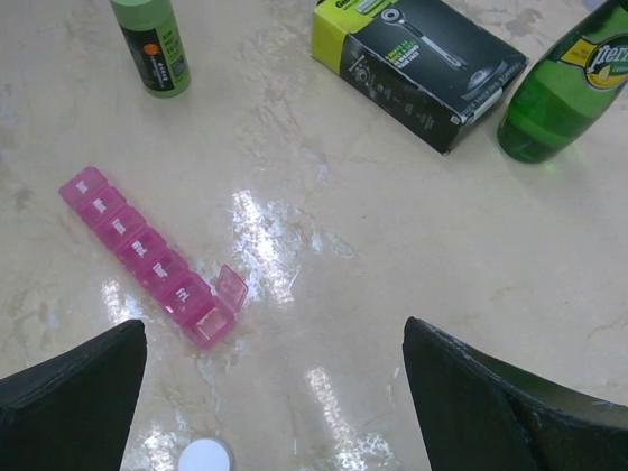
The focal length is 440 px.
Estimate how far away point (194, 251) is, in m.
0.39
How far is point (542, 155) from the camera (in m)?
0.40
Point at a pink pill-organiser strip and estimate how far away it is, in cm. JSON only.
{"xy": [205, 316], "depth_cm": 35.3}
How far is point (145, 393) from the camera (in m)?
0.35
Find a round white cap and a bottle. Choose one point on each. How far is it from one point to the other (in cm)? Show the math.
Round white cap: pixel (205, 462), depth ~ 32.5 cm
Bottle: pixel (572, 86), depth ~ 33.0 cm
Offset across the image ~ 39.5 cm
Depth offset = 33.0 - 32.5 = 0.5 cm
Distance = sqrt(offset across the image**2 + depth offset**2) = sqrt(39.5**2 + 0.5**2) = 39.5 cm
